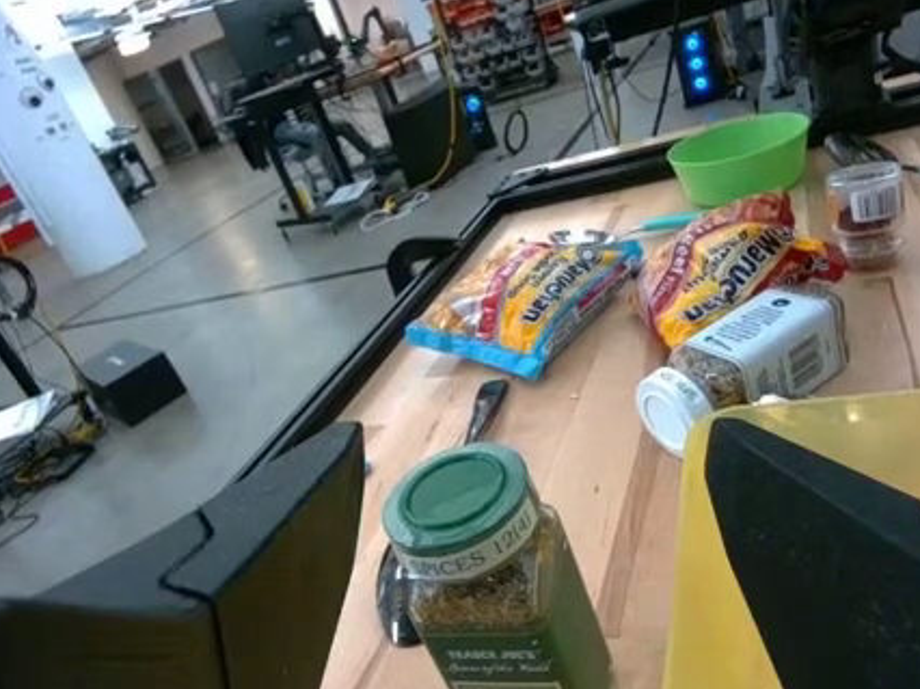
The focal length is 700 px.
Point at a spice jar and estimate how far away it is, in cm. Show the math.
Position in the image: (772, 350)
Edge pixels: (640, 415), (843, 314)
Size in pixels = √((843 − 640)² + (415 − 314)²) = 227 px
Physical size ≈ 11.3 cm
Depth = focal length × physical size ÷ size in pixels = 700 × 11.3 ÷ 227 = 34.8 cm
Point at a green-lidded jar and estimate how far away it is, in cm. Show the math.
Position in the image: (502, 612)
Edge pixels: (415, 622), (573, 562)
Size in pixels = √((573 − 415)² + (622 − 562)²) = 169 px
Physical size ≈ 5.1 cm
Depth = focal length × physical size ÷ size in pixels = 700 × 5.1 ÷ 169 = 21.1 cm
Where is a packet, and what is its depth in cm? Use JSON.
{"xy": [525, 299], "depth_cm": 46.7}
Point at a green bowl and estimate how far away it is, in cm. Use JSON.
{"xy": [718, 171], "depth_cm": 57.8}
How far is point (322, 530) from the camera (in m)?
0.087
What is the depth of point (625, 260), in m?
0.516
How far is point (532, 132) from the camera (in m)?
5.074
